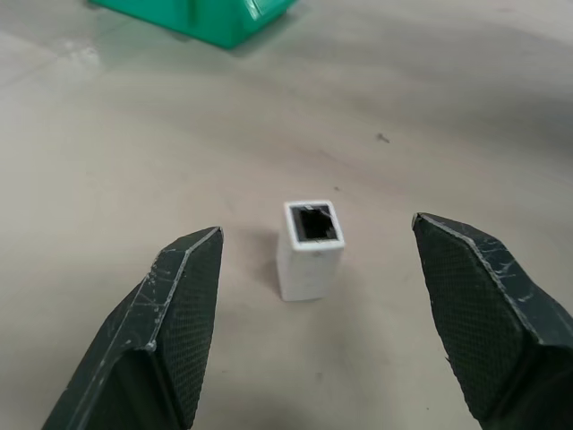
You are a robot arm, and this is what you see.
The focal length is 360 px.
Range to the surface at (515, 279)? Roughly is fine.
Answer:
Approximately 6 cm.
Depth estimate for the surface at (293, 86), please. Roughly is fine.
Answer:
Approximately 23 cm.
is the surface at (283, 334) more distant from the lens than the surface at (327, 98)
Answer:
No.
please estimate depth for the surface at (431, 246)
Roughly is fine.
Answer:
Approximately 9 cm.
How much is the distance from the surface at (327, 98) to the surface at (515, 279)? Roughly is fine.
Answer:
Approximately 18 cm.
